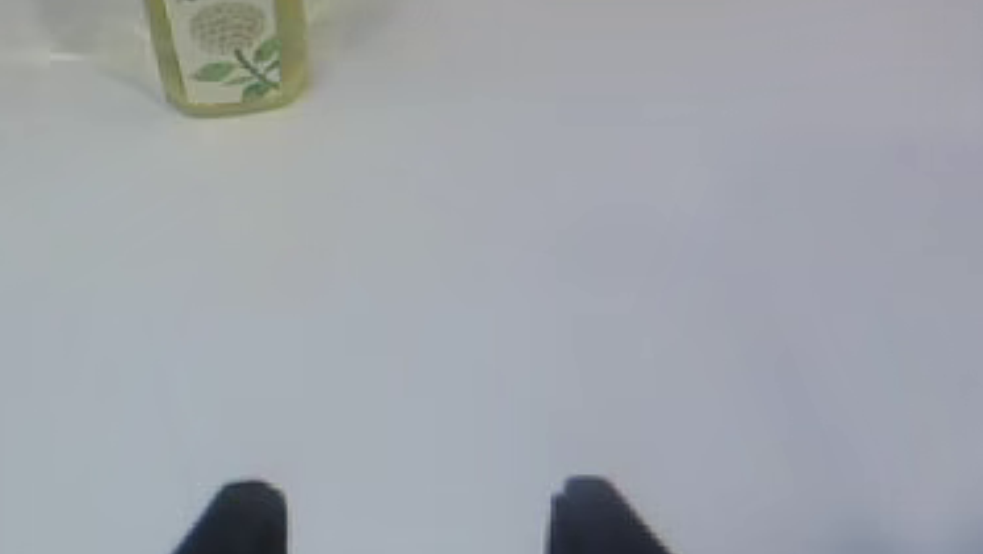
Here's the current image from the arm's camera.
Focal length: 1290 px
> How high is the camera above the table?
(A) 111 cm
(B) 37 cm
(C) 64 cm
B
